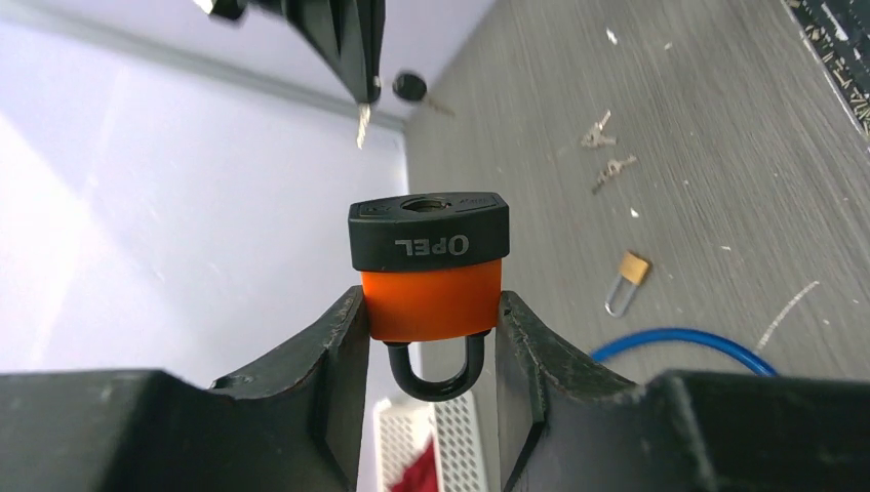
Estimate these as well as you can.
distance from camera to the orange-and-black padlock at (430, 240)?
4.7 inches
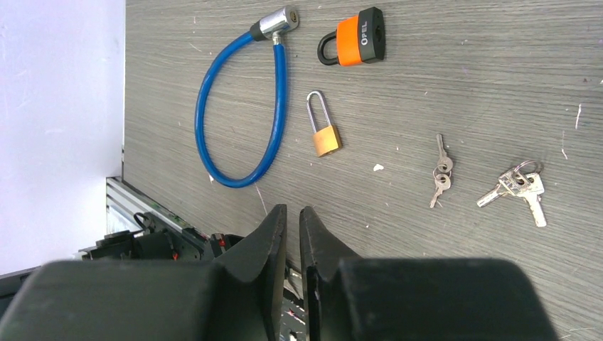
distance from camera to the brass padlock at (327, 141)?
12.9 inches
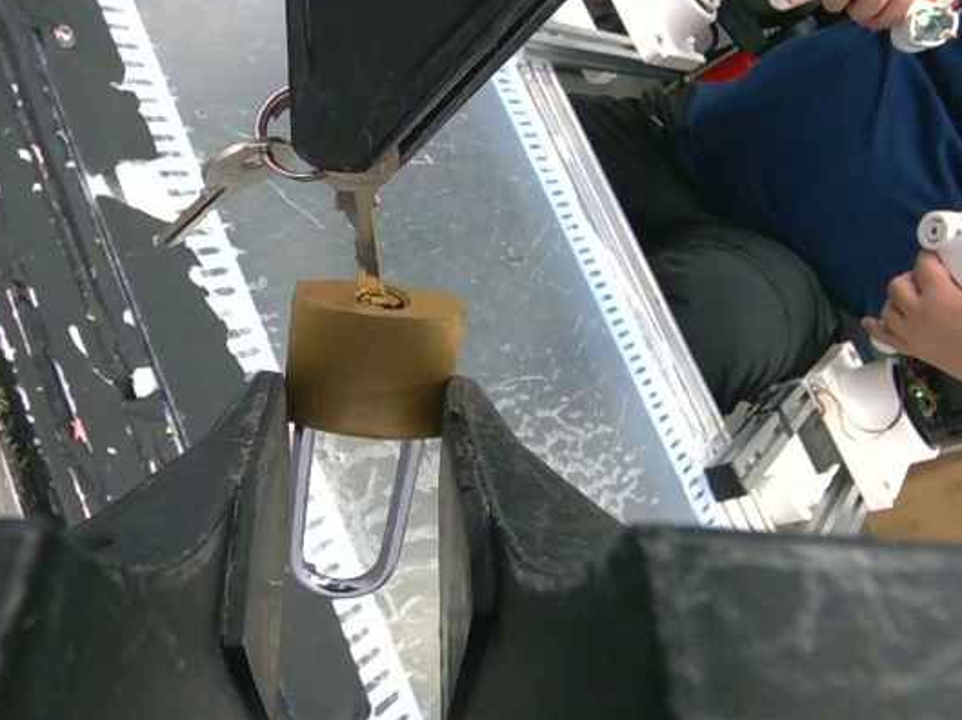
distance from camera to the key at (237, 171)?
4.8 inches
